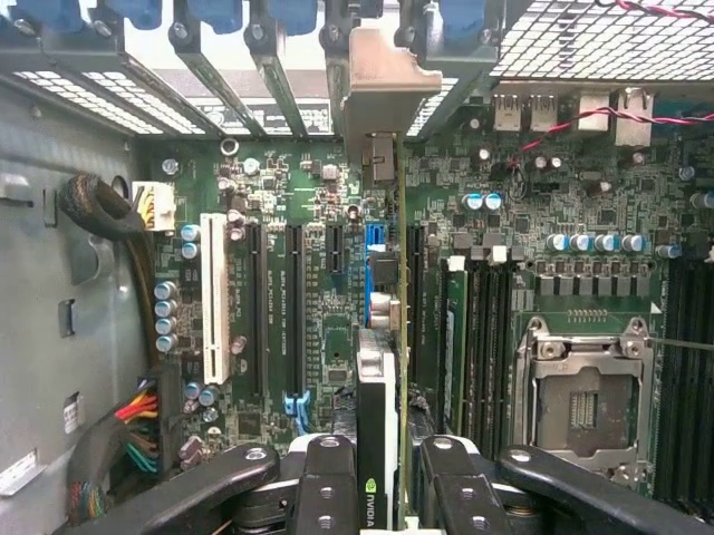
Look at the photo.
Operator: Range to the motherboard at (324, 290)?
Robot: about 232mm
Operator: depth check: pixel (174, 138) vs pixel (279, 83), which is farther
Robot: pixel (174, 138)
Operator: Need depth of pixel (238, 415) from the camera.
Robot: about 236mm
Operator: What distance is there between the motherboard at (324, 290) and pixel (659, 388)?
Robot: about 193mm
